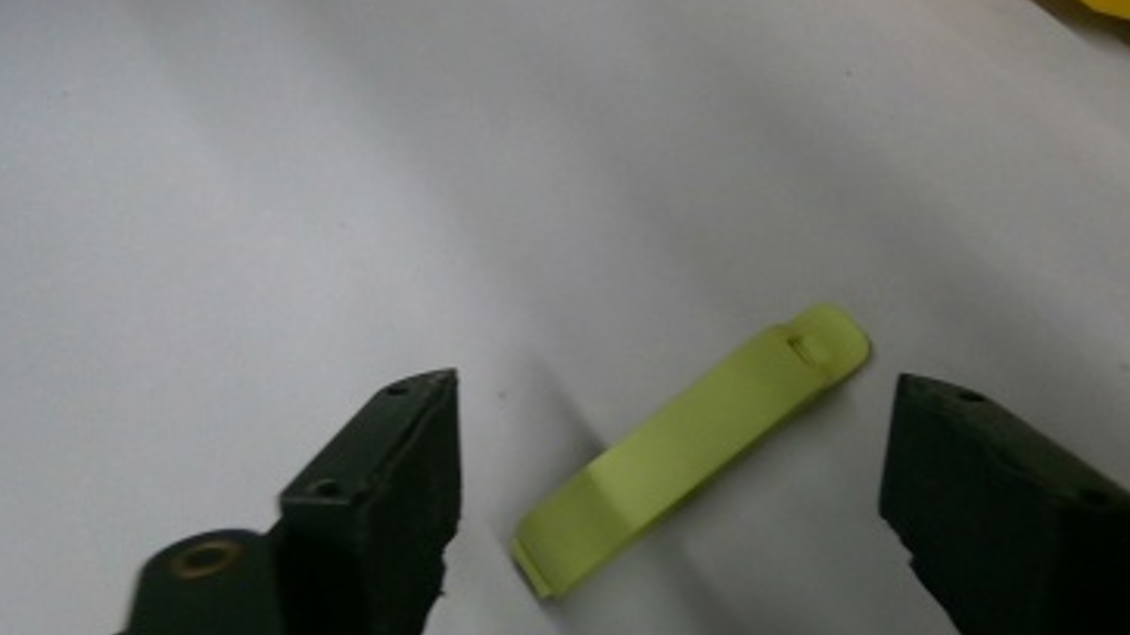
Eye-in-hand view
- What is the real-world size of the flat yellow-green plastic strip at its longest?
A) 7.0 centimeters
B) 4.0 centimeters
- A
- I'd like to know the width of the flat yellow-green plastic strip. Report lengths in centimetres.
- 1.4 centimeters
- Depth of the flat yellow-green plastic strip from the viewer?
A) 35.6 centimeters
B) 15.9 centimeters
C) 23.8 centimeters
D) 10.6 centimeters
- D
